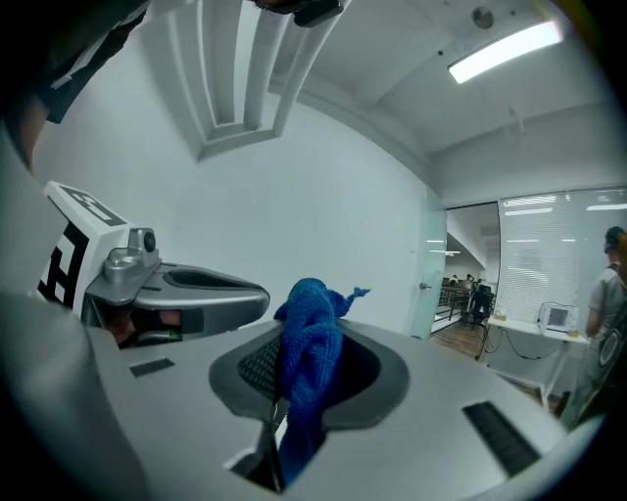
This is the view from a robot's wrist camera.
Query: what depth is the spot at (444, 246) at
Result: Looks like 208.2 centimeters.
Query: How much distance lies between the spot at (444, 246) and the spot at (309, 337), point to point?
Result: Straight line: 303.6 centimeters.
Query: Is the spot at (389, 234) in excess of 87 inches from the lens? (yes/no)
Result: No.
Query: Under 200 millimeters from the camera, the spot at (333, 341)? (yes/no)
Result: Yes.
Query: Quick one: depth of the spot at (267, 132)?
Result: Depth: 102.1 centimeters.
